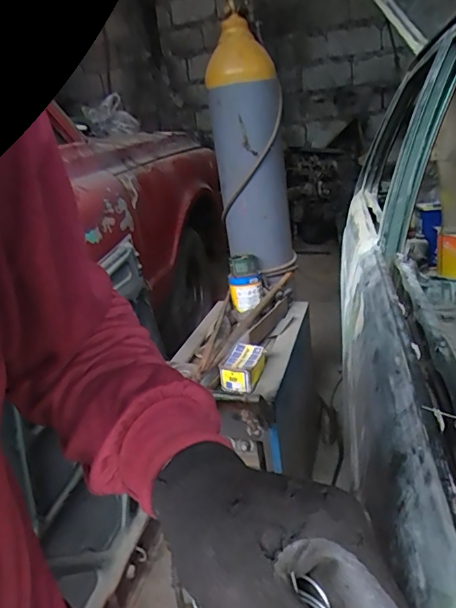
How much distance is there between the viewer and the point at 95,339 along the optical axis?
1.177ft

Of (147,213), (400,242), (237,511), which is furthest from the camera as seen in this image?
(147,213)

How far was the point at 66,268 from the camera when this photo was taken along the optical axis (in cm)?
30.7

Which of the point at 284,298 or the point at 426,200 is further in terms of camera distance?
the point at 426,200

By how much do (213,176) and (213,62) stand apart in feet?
4.055

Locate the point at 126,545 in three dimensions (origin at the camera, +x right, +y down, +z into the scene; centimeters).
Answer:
(-30.0, 71.3, 142.8)

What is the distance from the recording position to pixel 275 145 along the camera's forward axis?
147.4 cm

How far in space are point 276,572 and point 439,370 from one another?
1.229 feet

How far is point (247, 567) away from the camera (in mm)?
207

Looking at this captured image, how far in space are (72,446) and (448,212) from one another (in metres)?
1.248

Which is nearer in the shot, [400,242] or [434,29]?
[400,242]

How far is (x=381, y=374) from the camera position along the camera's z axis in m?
0.524

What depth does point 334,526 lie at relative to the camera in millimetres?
213

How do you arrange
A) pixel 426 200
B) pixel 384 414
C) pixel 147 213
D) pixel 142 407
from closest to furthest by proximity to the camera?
pixel 142 407
pixel 384 414
pixel 426 200
pixel 147 213

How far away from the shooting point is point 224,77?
1314mm

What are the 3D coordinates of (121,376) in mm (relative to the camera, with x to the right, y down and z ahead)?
(-73, 50, 331)

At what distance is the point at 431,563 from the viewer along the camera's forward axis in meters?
0.297

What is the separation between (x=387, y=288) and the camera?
0.727 metres

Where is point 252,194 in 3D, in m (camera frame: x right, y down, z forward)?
(0.074, -0.334, 1.452)

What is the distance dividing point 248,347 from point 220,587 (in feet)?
3.314

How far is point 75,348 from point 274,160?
1262mm

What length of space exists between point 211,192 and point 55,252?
7.694ft

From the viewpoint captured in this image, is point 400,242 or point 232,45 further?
point 232,45
